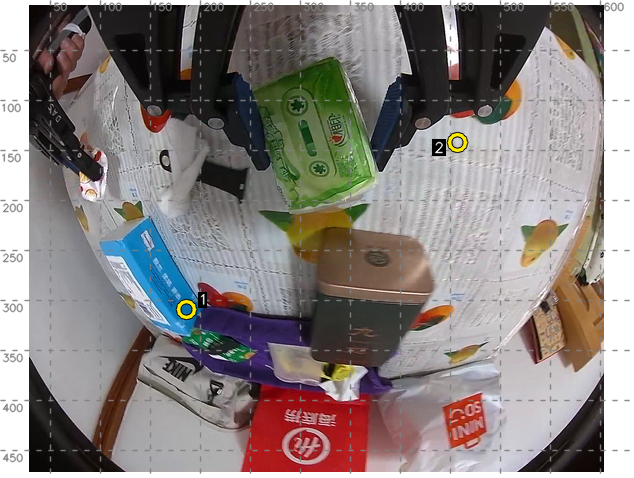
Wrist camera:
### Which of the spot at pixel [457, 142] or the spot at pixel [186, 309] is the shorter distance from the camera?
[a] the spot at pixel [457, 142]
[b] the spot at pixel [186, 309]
a

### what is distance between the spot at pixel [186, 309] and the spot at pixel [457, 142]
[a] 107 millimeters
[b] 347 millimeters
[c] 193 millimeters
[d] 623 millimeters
b

